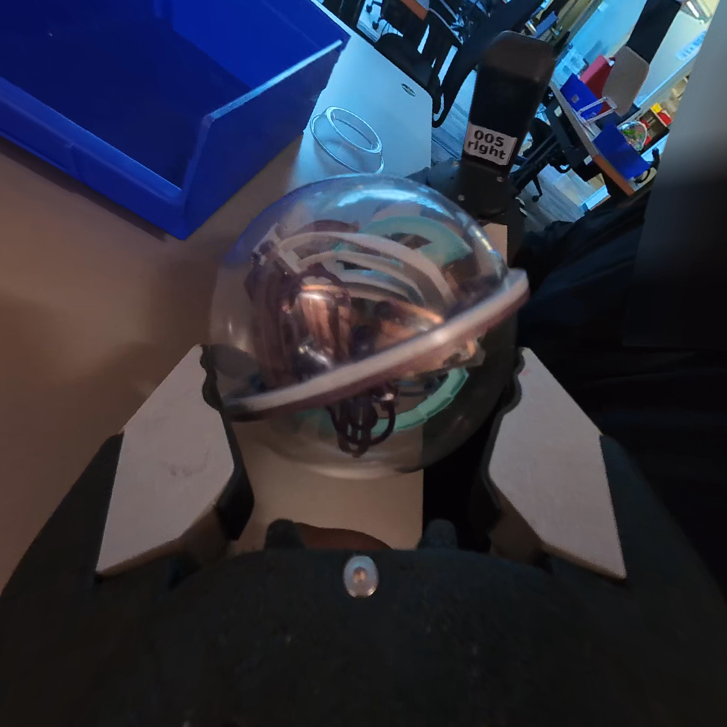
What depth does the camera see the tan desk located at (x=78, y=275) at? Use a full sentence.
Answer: The tan desk located at (x=78, y=275) lies at roughly 19.3 centimeters from the camera.
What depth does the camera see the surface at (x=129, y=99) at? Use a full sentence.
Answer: The surface at (x=129, y=99) lies at roughly 27.1 centimeters from the camera.
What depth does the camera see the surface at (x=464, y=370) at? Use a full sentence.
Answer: The surface at (x=464, y=370) lies at roughly 11.4 centimeters from the camera.
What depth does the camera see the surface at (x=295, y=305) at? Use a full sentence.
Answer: The surface at (x=295, y=305) lies at roughly 11.1 centimeters from the camera.
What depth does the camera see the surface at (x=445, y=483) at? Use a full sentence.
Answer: The surface at (x=445, y=483) lies at roughly 34.3 centimeters from the camera.
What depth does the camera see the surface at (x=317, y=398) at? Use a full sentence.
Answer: The surface at (x=317, y=398) lies at roughly 9.3 centimeters from the camera.
